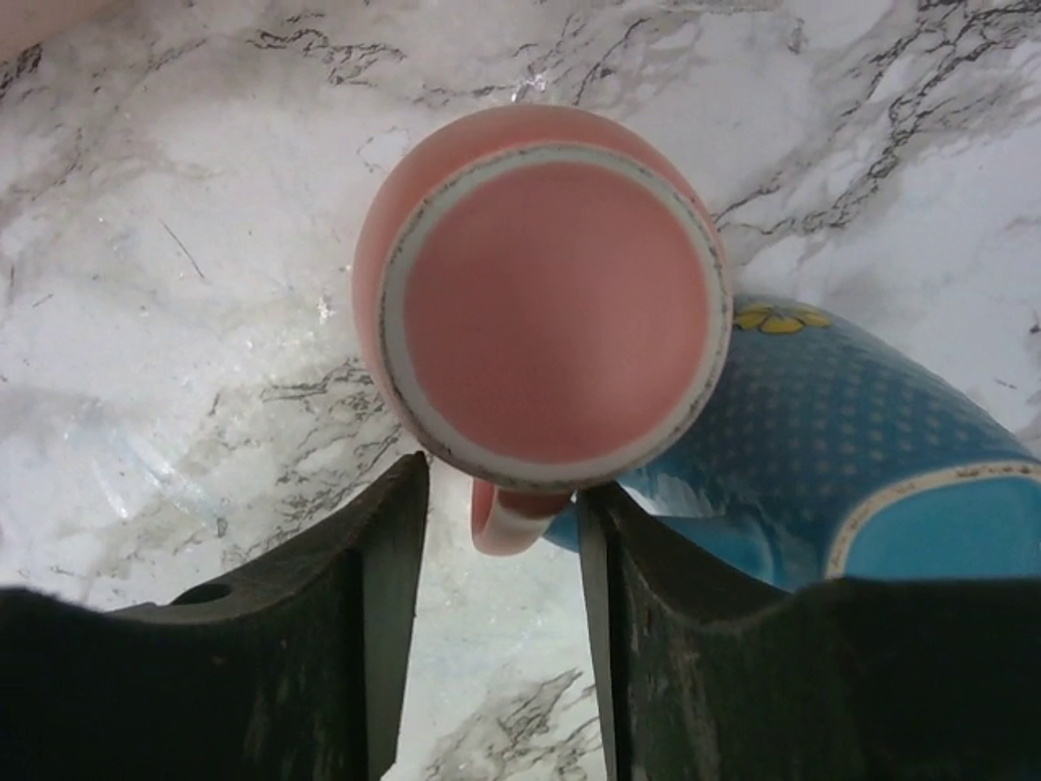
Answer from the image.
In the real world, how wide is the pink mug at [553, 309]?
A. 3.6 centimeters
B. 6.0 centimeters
B.
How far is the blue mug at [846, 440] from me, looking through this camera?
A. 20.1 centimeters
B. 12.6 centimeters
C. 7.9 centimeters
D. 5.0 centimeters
B.
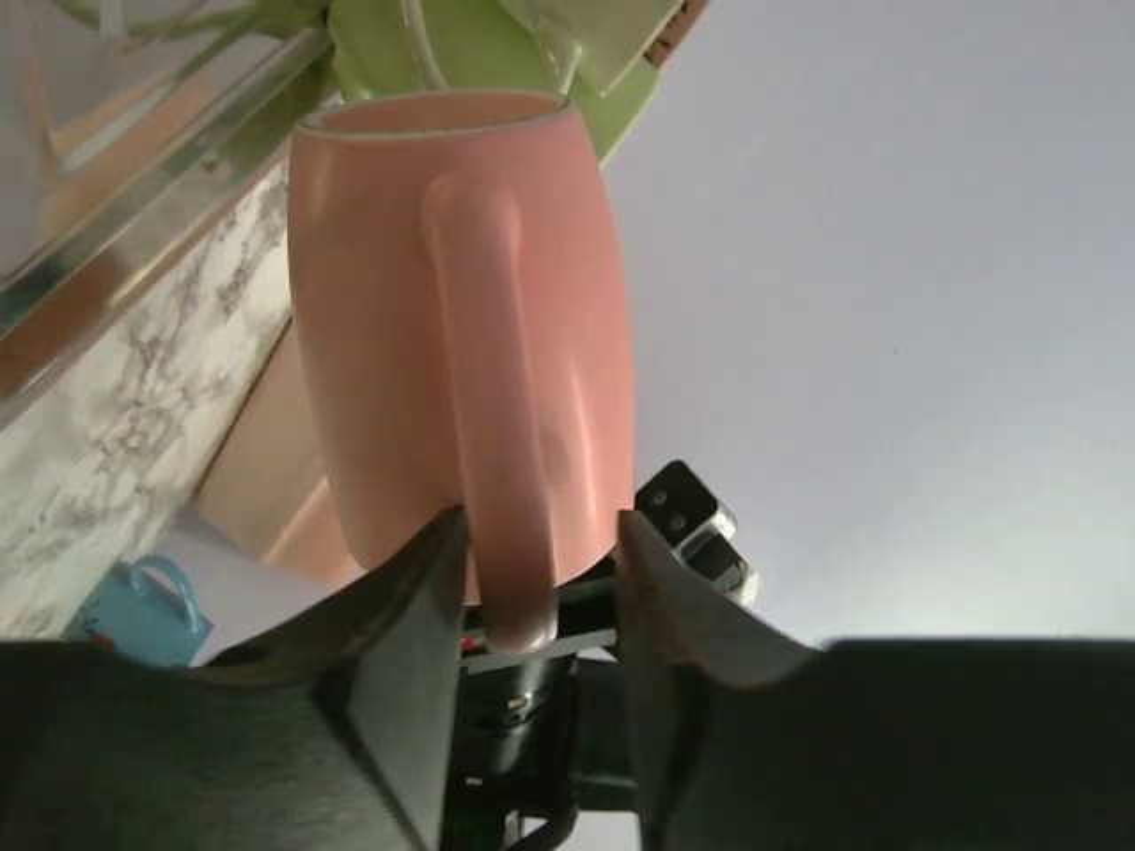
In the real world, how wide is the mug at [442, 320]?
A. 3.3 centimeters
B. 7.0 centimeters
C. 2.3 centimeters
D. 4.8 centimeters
B.
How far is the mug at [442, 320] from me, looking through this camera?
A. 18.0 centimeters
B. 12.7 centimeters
B.
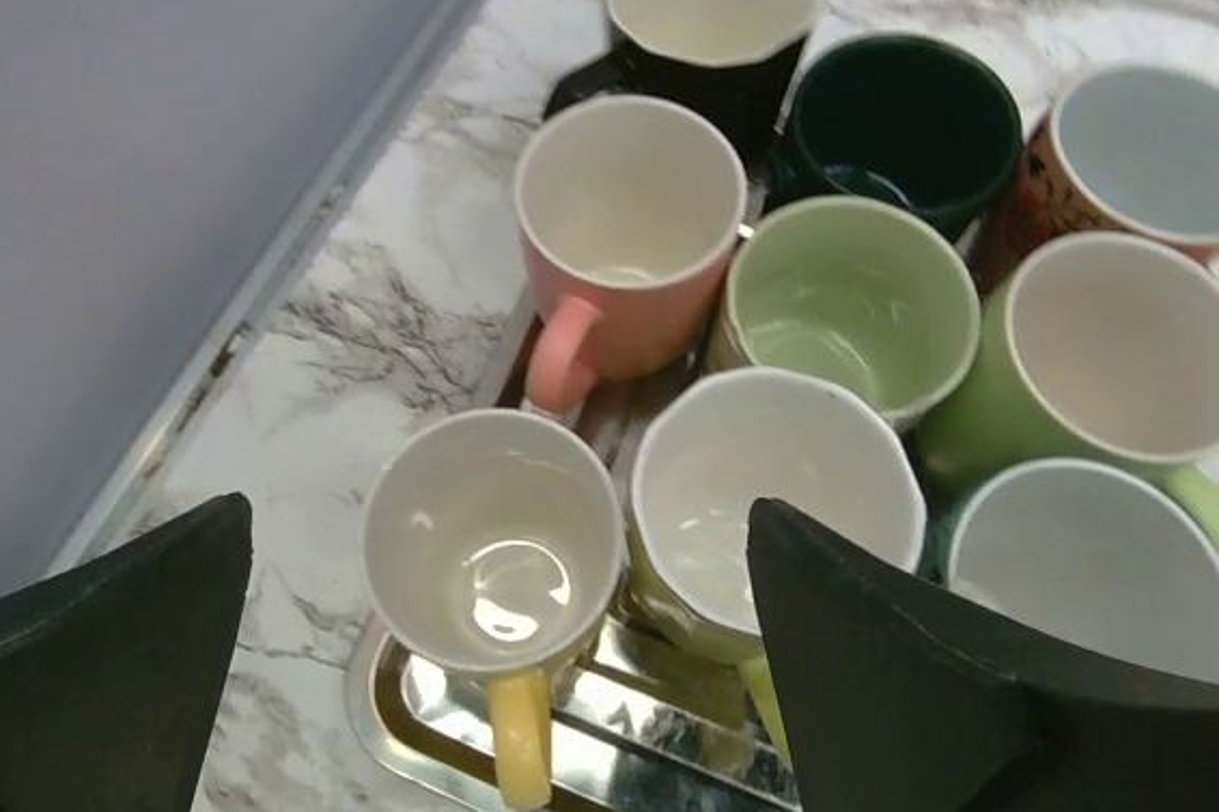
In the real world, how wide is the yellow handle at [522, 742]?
1.5 centimeters.
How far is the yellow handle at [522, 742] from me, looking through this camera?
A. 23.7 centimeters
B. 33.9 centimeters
A.
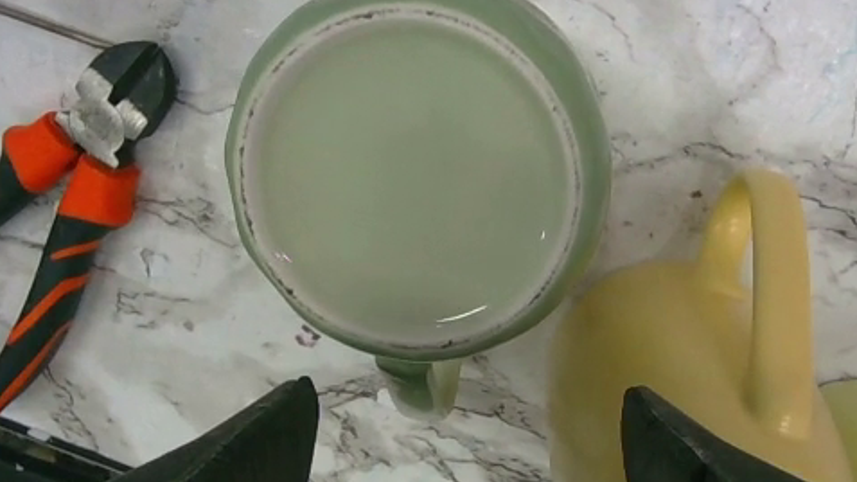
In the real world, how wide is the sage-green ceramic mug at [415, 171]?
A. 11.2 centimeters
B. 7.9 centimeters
B.
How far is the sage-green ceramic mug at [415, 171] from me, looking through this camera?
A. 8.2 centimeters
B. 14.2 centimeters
B.
